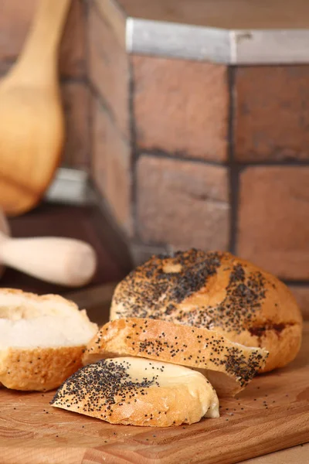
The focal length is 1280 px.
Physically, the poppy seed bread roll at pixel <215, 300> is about 10.2 centimeters in length.
